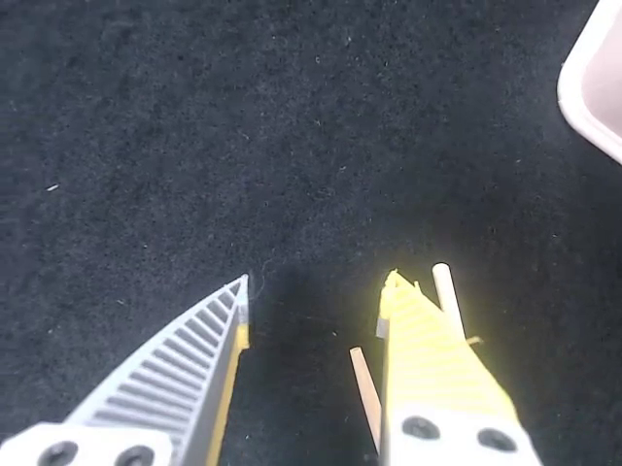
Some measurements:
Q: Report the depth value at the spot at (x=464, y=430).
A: Roughly 75 mm from the viewpoint.
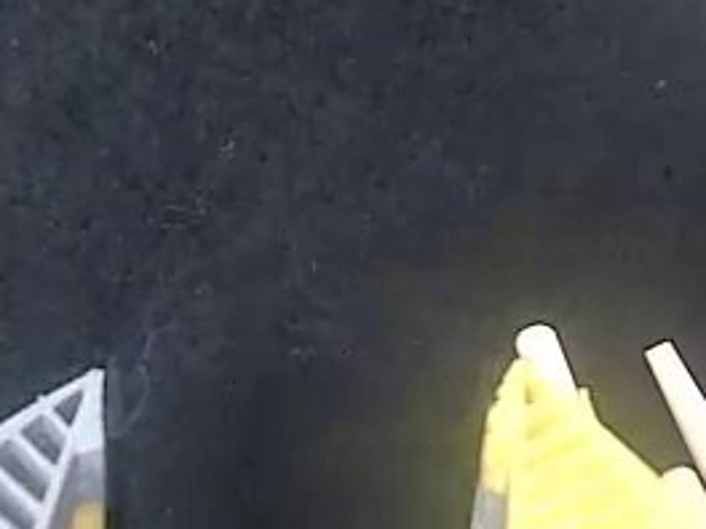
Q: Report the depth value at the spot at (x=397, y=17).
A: Roughly 178 mm from the viewpoint.
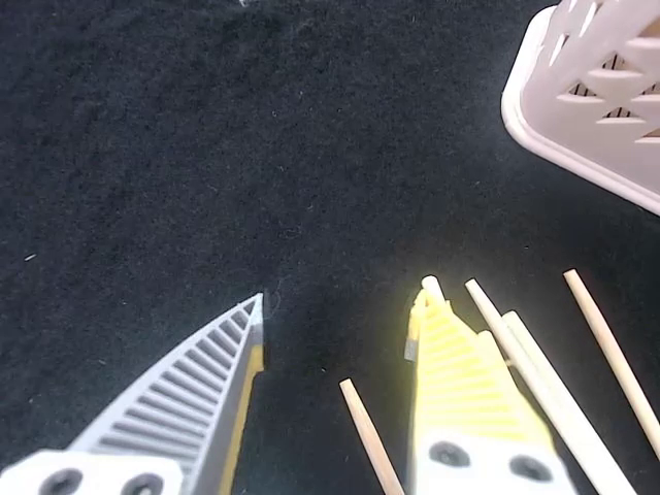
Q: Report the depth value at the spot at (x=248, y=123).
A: Roughly 174 mm from the viewpoint.
